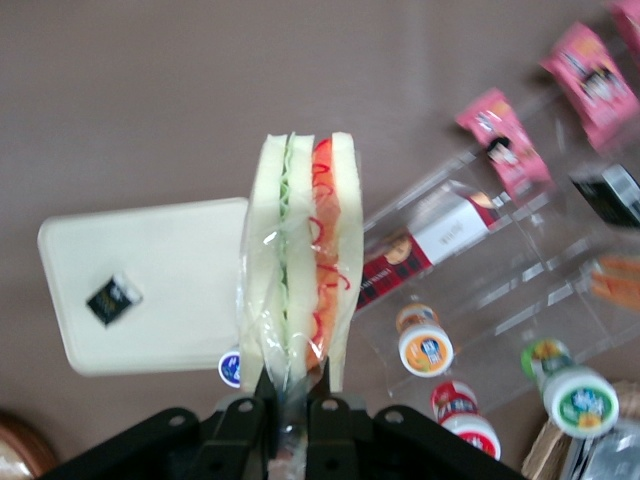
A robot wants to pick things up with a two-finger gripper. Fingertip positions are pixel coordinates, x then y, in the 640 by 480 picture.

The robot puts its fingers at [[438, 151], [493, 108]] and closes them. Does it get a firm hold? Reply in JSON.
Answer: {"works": false, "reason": "finger_hits_object"}

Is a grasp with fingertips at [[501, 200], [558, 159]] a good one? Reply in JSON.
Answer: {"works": false, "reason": "off_balance"}

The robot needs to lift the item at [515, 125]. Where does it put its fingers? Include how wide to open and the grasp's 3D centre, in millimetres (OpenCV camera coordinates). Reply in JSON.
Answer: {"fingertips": [[463, 151], [535, 141]], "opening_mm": 88, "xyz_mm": [220, -119, 484]}

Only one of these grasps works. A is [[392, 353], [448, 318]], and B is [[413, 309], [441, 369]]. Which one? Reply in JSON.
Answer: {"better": "A", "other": "blocked"}

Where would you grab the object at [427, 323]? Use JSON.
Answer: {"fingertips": [[390, 348], [456, 333]]}

